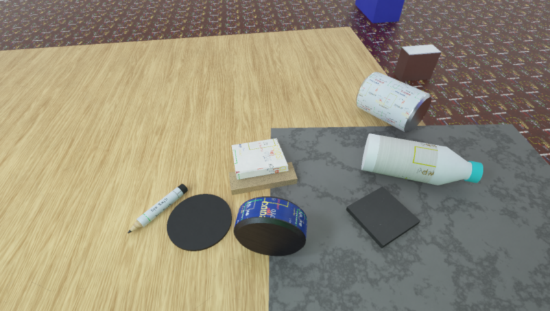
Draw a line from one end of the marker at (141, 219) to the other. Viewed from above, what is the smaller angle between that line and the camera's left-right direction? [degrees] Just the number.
52
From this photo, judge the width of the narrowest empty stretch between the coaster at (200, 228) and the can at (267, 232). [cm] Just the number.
3.0
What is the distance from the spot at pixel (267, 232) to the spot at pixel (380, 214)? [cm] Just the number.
17.0
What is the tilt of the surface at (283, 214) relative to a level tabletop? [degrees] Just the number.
22
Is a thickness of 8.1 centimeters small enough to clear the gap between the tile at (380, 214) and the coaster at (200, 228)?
yes
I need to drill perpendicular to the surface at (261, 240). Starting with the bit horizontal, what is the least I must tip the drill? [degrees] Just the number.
0
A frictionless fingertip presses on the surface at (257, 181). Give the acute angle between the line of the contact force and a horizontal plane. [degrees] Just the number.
89
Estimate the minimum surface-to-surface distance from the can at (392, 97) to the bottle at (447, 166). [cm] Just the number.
5.1
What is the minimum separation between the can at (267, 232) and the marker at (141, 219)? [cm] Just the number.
11.3
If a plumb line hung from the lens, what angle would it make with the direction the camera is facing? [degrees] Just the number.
44
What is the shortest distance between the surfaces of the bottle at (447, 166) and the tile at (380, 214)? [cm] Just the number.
2.0
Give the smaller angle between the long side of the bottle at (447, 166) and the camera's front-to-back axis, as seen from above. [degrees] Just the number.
72
